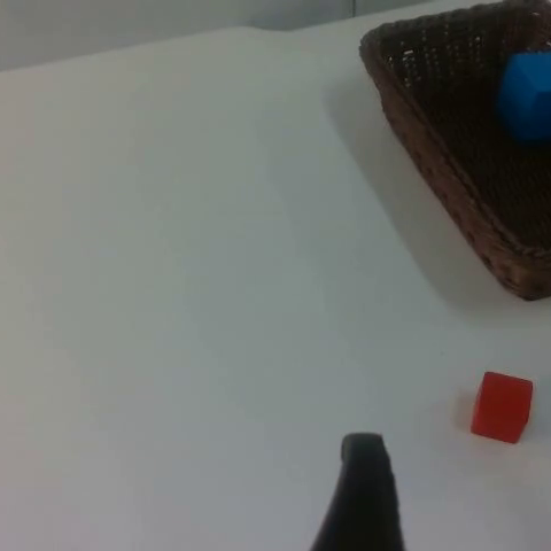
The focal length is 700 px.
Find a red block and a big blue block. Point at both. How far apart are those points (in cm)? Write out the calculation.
Red block: pixel (502, 408), depth ≈ 43.2 cm
Big blue block: pixel (542, 94), depth ≈ 57.1 cm
Offset in the image plane ≈ 24.0 cm
Depth offset = 57.1 - 43.2 = 13.9 cm
Distance = √(offset in the image plane² + depth offset²) = √(24.0² + 13.9²) = 27.7 cm
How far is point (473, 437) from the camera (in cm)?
45.0
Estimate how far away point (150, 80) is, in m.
0.706
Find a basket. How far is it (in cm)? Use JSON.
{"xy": [456, 172], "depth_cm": 50.6}
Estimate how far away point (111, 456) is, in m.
0.447
